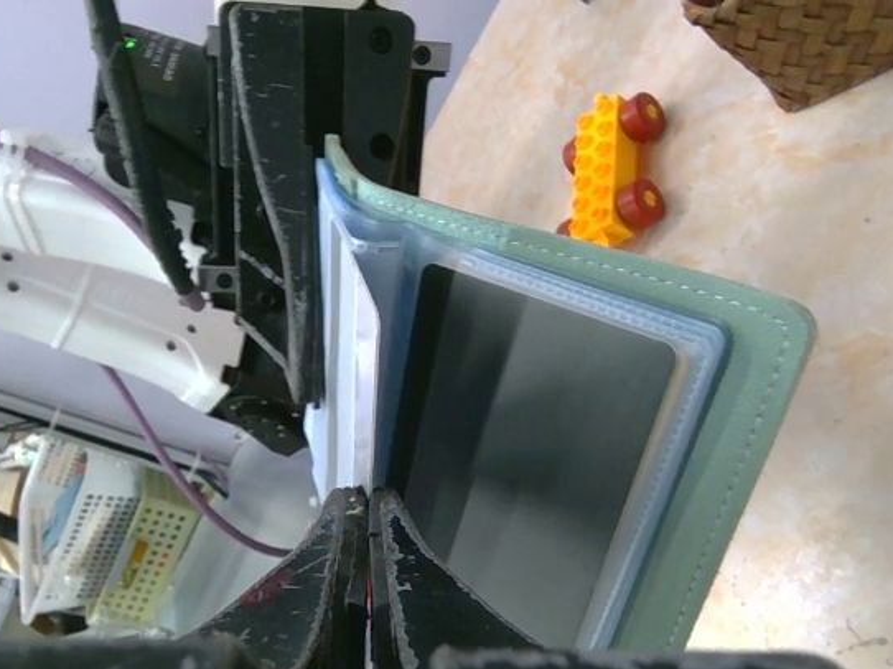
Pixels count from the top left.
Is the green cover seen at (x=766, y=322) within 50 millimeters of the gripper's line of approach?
No.
